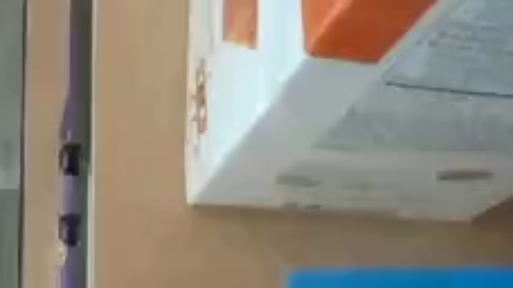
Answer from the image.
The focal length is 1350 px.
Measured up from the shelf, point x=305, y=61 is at 12.7 cm.
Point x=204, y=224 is 0.0 cm above the shelf.
